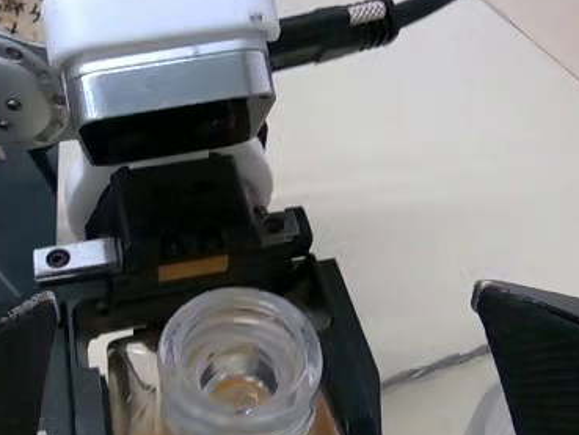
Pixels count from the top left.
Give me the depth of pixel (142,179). 6.2 inches
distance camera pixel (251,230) 6.4 inches
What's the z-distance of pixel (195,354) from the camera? 3.9 inches
